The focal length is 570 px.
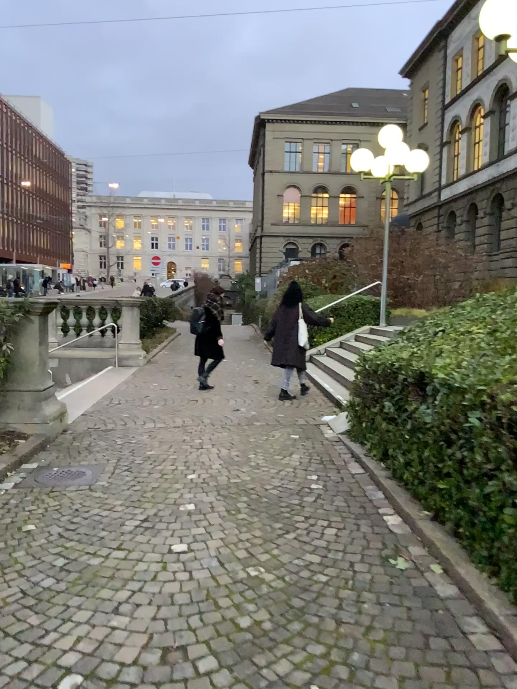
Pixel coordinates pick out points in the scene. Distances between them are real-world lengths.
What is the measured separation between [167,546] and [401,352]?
2.50 meters

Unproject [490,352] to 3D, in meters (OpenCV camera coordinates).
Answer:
(1.46, 0.10, 3.57)

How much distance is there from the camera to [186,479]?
4.43 meters

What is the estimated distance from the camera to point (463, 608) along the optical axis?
2.62 m

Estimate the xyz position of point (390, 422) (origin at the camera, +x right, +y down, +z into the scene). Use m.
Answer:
(1.06, 0.68, 4.55)

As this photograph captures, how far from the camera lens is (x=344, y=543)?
10.9 ft

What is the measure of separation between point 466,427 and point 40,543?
2.55 meters

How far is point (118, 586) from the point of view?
2.84m

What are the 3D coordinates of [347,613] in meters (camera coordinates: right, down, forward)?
(0.41, 1.27, 2.61)

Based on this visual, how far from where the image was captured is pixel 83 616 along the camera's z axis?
2.59 m

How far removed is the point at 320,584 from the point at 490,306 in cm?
297

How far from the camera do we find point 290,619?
257 centimetres

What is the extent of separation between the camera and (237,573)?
9.78 feet

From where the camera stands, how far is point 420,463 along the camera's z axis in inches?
149

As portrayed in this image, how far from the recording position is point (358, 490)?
4223 millimetres

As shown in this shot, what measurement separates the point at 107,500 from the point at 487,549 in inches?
97.9

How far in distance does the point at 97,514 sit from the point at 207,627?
59.7 inches
